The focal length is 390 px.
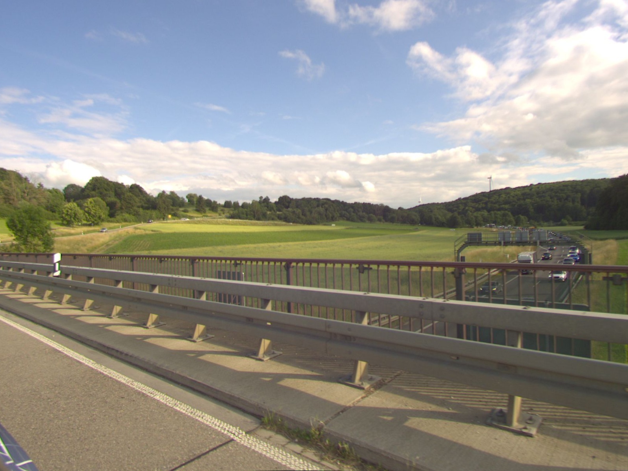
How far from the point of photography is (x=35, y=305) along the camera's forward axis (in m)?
8.66

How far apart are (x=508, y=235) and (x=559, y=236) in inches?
218

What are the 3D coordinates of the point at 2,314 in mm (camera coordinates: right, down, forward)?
(-6751, 1668, 8296)

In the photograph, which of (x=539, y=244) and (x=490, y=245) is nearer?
(x=539, y=244)

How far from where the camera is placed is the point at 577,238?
43782 millimetres

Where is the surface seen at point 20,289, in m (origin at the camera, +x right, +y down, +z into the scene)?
(-8.67, 1.55, 11.35)

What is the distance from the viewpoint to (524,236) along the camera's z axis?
47.8m

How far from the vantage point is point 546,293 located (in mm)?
3517

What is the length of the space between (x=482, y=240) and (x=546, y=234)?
713 centimetres

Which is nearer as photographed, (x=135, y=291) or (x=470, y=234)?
(x=135, y=291)

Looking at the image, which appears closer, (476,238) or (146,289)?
(146,289)

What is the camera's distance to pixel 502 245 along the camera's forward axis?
48267 millimetres

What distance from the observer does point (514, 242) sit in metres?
47.6

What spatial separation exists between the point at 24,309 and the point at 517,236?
5054 cm

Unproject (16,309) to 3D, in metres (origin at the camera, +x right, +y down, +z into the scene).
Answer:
(-6.49, 1.57, 8.36)

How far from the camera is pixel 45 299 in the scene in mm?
9568

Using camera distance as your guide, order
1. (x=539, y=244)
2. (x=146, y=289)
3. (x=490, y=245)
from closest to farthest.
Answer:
(x=146, y=289) → (x=539, y=244) → (x=490, y=245)

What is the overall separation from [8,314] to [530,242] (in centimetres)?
4982

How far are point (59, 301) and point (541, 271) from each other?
30.9 feet

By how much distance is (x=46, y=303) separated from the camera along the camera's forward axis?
868cm

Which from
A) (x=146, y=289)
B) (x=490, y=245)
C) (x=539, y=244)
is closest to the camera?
(x=146, y=289)

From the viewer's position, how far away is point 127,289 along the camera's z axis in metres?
8.76

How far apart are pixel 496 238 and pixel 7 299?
49.9m
